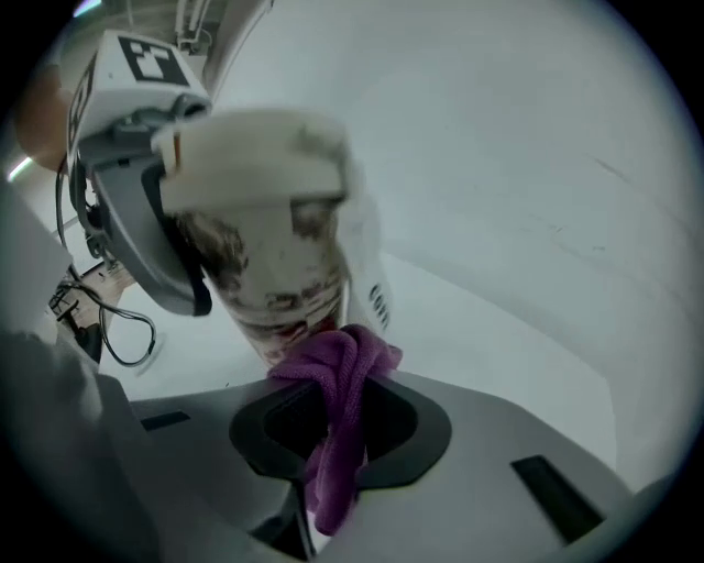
Which object has the greater depth, the spot at <395, 254> or the spot at <442, 272>? Answer in a sentence. It's the spot at <395, 254>.
Work out how far the spot at <409, 181> is from the camera's viewpoint. Tell me briefly. 32 cm, roughly.
Is the spot at <216, 382> at less than 10 cm from the camera? no
Is the distance from the camera to the spot at <402, 240> smaller than the distance from the camera to the spot at <479, 234>? no
What is the distance between the camera and the spot at <210, 323>? Answer in a sentence. I'd estimate 28 cm.
Roughly how far is the spot at <402, 240> from the spot at <409, 181> in the actual scene? Tell me briefly. roughly 14 cm
If I drew a straight line from the spot at <216, 382> to the spot at <442, 272>, how long would it be? Tell me briefly. Just about 49 cm.
